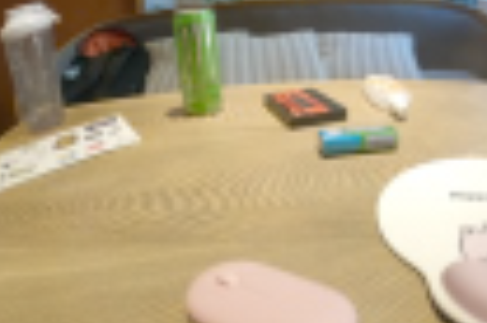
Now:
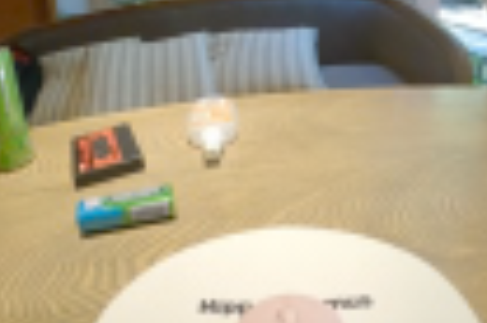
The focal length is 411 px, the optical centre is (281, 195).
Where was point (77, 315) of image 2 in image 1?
[354, 202]
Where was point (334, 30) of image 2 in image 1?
[428, 37]
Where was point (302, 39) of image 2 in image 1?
[403, 43]
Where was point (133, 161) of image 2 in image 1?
[340, 112]
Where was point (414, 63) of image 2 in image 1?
out of view
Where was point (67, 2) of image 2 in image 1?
out of view
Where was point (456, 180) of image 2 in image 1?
out of view
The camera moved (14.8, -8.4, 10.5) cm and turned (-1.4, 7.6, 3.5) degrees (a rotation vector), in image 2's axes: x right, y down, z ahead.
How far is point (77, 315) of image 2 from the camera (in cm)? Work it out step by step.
Same point in image 1: (354, 202)
Lens distortion: too large to triangulate
Depth ~ 23.6 cm
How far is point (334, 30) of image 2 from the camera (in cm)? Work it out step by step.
Same point in image 1: (428, 37)
Lens distortion: too large to triangulate
Depth ~ 135.7 cm
